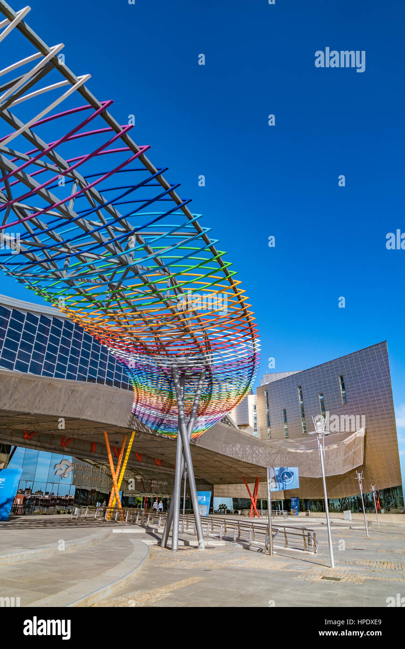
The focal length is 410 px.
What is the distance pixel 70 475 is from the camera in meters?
41.8

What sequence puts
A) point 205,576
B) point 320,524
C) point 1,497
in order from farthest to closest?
point 320,524 > point 1,497 > point 205,576

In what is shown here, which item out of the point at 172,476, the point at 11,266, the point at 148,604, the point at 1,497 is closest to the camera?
the point at 148,604

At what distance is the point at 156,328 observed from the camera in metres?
15.5

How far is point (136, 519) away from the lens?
1118 inches

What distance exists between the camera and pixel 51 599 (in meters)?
5.82

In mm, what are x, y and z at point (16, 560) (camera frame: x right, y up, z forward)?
(-4395, -5571, 9734)

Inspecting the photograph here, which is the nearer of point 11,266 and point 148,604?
point 148,604

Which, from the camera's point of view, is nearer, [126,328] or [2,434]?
[126,328]

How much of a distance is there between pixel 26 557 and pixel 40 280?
6.97m

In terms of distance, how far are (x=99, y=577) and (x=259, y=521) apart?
108 feet

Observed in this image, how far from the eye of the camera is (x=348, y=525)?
133ft

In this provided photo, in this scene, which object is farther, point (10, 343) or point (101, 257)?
point (10, 343)

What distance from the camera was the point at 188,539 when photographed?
1820 centimetres

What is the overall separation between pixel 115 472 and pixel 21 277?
22.4 meters

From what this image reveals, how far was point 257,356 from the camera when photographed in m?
16.5

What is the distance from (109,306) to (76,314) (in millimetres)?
1399

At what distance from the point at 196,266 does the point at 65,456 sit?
123 ft

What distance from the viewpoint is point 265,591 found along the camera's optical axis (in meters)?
7.73

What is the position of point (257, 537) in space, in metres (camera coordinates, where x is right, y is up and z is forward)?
(2.88, -11.13, 21.53)

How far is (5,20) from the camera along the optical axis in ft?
17.9

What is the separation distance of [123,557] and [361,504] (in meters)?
63.8

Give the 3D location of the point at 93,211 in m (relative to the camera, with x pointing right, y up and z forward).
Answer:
(-2.08, 2.17, 7.88)
